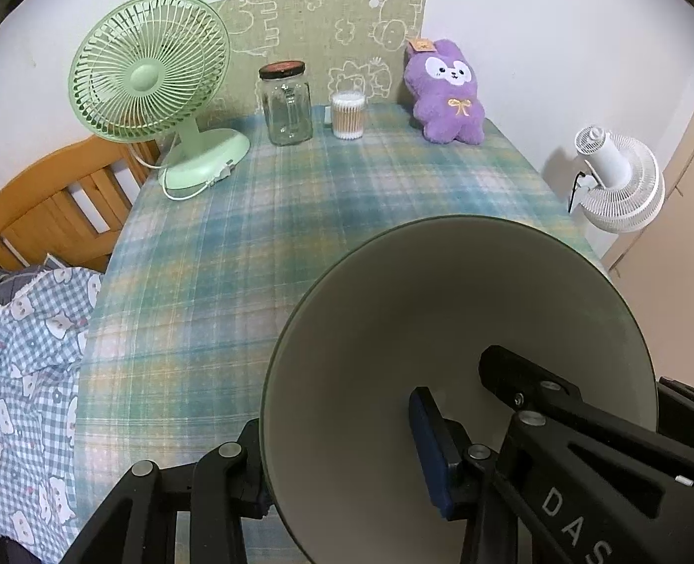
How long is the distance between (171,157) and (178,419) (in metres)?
0.444

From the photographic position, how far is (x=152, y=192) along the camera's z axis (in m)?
0.430

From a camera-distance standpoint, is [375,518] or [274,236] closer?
[375,518]

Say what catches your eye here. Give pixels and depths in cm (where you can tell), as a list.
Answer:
- glass jar (286,105)
- purple plush toy (449,95): 43.2 cm
- green fan (152,75)
- table (300,214): 37.4 cm

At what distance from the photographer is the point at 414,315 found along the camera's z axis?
0.370ft

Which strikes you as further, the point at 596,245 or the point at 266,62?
the point at 596,245

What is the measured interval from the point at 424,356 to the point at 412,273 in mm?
36

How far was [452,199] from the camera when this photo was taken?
392mm

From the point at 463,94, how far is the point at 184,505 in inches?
23.38

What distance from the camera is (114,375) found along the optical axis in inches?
9.87

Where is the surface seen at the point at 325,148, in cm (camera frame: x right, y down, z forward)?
(-3.6, -22.2, 47.0)

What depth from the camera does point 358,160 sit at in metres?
0.444

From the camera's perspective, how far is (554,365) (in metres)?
0.101

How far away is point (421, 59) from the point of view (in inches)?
16.73

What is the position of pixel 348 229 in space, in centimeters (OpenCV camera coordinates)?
(0.2, -6.1, 35.6)

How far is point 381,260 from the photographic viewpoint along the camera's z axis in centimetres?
9.7

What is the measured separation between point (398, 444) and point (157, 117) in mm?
426

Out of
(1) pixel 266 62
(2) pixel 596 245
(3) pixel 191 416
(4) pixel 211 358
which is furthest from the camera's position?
(2) pixel 596 245
